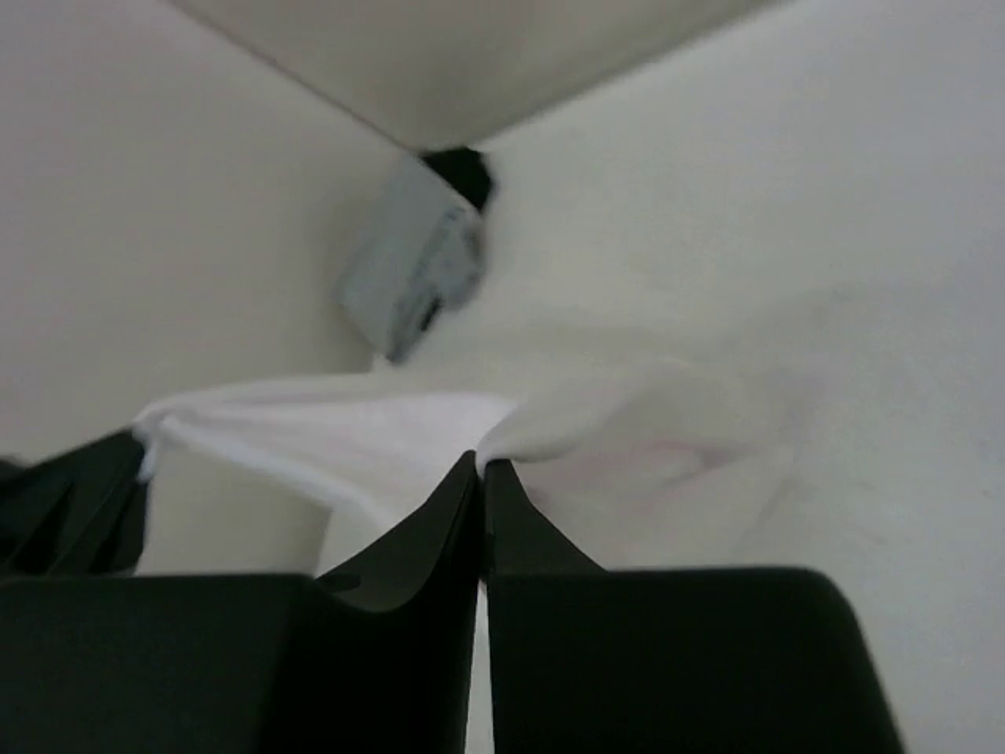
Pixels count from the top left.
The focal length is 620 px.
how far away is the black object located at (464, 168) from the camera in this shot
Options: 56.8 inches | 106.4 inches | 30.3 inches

30.3 inches

